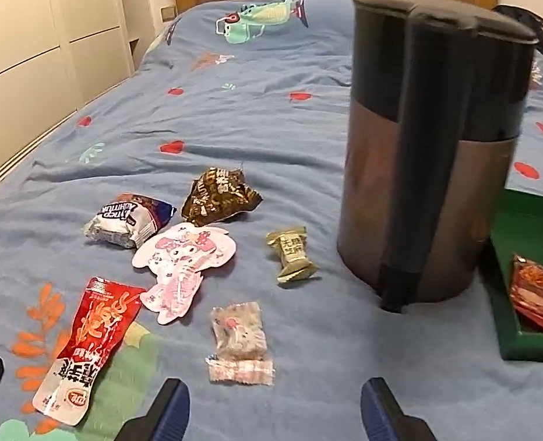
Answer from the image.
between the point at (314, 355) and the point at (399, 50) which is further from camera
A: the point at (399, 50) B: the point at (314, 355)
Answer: B: the point at (314, 355)
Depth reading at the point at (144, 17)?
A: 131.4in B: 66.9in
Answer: B: 66.9in
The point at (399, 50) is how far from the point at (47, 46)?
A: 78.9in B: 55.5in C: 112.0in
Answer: B: 55.5in
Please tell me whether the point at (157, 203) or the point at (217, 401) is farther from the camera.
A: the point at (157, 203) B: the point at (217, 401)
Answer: A: the point at (157, 203)
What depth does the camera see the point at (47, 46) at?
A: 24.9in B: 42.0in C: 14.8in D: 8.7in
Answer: B: 42.0in
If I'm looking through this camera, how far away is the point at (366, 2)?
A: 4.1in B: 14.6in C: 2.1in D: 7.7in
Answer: D: 7.7in
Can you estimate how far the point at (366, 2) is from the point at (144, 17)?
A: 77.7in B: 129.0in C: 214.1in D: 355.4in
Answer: A: 77.7in
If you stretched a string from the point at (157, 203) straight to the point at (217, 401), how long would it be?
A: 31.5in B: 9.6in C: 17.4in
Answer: B: 9.6in
